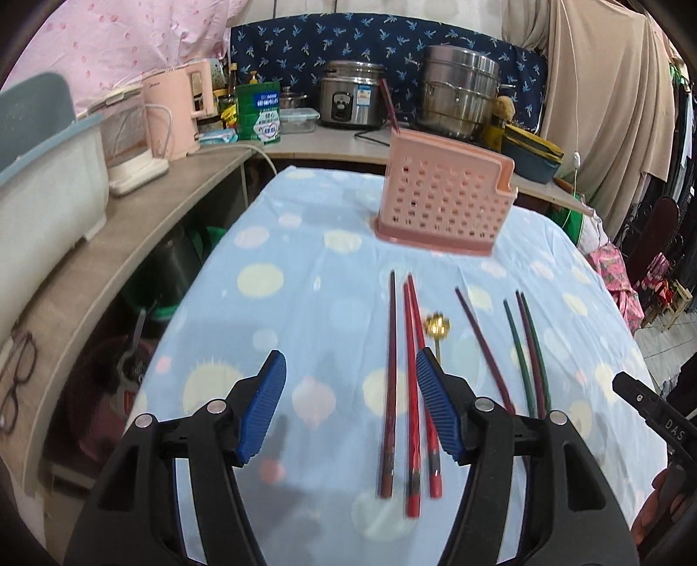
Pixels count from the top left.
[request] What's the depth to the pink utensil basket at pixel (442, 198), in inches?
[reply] 12.4 inches
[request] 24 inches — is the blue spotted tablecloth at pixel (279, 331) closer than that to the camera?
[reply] yep
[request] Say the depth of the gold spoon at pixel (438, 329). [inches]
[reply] 9.8 inches
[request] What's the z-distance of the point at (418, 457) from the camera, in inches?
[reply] 6.5 inches
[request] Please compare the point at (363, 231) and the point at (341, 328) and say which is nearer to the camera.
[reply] the point at (341, 328)
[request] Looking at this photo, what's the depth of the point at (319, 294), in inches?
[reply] 11.0 inches
